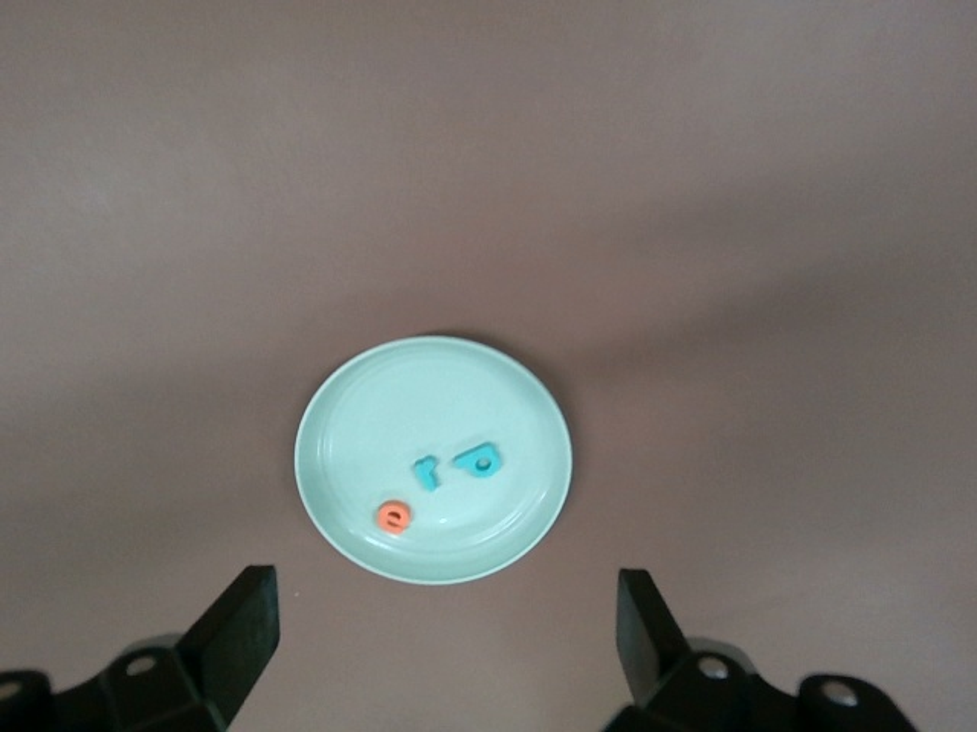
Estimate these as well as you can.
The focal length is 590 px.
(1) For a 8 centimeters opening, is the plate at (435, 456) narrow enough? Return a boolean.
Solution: false
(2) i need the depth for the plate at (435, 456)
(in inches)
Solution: ~17.5 inches
